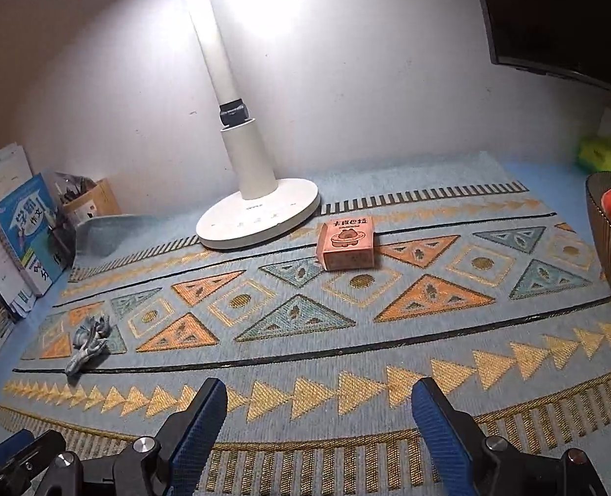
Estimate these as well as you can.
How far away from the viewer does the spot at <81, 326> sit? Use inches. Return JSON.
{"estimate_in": 10.1}

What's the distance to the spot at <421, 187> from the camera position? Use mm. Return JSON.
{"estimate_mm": 340}

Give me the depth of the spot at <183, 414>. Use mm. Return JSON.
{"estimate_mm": 78}

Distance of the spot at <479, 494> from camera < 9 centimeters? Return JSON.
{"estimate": true}

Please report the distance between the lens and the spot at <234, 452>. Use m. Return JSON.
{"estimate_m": 0.129}

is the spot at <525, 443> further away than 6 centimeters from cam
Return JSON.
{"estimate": true}

